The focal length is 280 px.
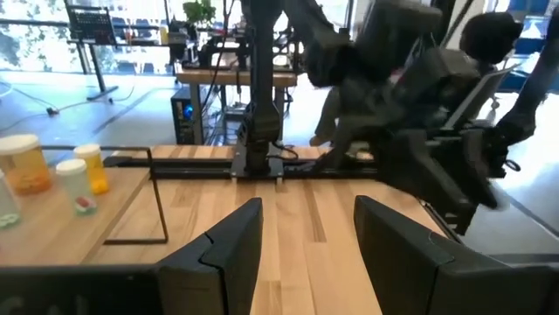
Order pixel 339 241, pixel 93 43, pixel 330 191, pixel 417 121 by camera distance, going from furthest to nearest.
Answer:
pixel 93 43 → pixel 330 191 → pixel 339 241 → pixel 417 121

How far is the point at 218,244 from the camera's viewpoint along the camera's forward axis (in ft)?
0.22

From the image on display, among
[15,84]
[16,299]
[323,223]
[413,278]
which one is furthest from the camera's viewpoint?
[15,84]

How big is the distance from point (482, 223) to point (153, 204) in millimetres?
2208

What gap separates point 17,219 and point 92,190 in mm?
75

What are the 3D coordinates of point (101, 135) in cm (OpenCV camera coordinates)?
(-175.0, -24.2, 271.7)

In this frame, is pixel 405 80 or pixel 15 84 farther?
pixel 15 84

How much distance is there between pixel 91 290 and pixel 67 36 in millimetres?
4760

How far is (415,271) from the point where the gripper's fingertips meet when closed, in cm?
4.9

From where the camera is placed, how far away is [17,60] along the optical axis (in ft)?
11.97

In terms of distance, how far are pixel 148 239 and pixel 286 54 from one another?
6.397ft

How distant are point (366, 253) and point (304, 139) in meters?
2.73

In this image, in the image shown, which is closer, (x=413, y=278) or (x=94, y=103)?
(x=413, y=278)

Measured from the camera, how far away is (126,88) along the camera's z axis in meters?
3.87

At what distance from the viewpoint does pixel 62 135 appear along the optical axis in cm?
267.6

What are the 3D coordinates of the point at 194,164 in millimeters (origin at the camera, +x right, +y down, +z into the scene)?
(-224, 12, 720)

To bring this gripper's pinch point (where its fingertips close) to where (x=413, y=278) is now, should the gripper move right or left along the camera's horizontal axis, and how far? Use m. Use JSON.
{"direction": "right", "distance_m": 0.021}

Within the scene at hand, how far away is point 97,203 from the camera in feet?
1.14

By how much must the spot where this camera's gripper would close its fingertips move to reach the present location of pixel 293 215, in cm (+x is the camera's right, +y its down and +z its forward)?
(1.2, 9.4, 46.9)

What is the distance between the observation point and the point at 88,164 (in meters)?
0.34

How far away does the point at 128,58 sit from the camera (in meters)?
3.71

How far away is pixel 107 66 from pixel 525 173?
194.73 inches

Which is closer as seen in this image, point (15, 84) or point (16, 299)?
point (16, 299)

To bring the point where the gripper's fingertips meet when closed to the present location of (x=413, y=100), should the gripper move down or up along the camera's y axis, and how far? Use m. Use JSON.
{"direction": "up", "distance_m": 0.078}

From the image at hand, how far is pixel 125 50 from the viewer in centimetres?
367.1

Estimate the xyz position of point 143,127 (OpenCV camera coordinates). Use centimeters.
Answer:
(-144.5, -34.2, 293.3)

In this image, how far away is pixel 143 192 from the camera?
623 millimetres
